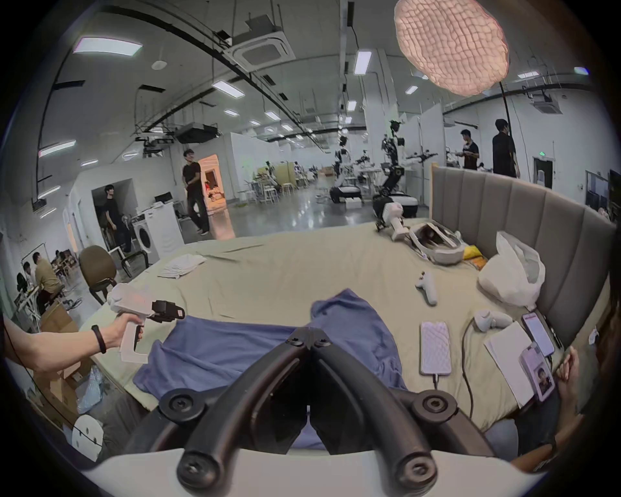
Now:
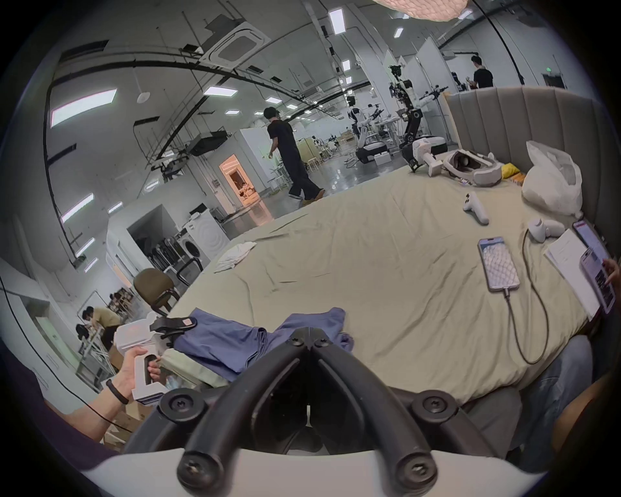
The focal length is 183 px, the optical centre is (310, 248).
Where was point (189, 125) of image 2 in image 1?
[187, 110]
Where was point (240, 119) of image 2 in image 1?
[235, 122]
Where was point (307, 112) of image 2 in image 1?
[298, 137]
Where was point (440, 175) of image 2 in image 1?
[402, 242]
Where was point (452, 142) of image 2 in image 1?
[423, 205]
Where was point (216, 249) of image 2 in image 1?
[168, 247]
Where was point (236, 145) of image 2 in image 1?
[221, 146]
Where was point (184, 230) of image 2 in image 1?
[143, 216]
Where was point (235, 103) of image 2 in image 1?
[237, 105]
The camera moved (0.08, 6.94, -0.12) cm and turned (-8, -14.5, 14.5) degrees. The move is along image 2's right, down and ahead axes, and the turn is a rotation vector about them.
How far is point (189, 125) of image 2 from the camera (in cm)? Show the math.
Same point in image 1: (187, 110)
Lens distortion: too large to triangulate
Depth ≈ 530.5 cm
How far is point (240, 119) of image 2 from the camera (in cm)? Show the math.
Same point in image 1: (235, 122)
Lens distortion: too large to triangulate
Depth ≈ 633.8 cm
